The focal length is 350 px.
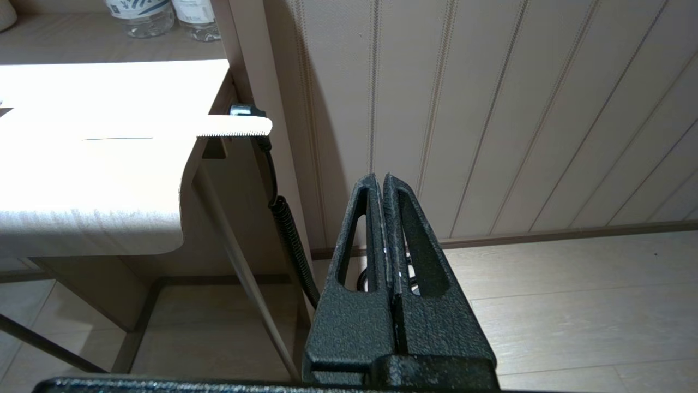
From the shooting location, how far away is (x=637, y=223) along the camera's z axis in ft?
3.431

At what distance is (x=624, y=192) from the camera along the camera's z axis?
92.6 cm

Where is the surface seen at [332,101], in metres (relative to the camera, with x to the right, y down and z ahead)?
(-0.032, -0.175, 0.650)

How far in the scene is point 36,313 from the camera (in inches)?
39.37

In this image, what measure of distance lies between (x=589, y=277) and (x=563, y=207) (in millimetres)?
225

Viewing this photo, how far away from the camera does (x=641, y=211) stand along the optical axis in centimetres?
100.1

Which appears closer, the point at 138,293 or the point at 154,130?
the point at 154,130

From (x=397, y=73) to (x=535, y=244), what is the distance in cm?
74.9

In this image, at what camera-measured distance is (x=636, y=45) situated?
60.2 cm

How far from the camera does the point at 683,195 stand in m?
0.952

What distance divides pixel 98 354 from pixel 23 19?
0.830 m

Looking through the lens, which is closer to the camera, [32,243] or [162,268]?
[32,243]

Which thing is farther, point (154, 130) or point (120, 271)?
point (120, 271)

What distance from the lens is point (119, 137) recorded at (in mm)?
286

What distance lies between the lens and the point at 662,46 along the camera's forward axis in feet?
1.991

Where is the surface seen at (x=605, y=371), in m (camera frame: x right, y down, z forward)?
(0.615, 0.423, 0.840)

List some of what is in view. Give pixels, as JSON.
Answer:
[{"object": "coiled cable", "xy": [289, 234]}]

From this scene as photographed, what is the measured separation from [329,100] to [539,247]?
806 mm
